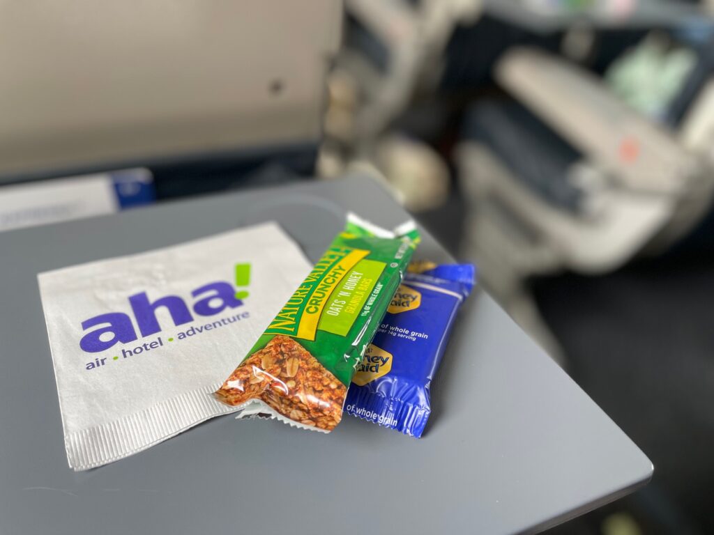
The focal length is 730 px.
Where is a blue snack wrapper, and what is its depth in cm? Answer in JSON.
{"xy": [409, 348], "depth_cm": 34.9}
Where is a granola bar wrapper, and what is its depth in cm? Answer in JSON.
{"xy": [322, 329], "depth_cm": 33.7}
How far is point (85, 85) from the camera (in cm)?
44.0
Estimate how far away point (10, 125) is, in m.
0.435
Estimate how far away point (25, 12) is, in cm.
39.9
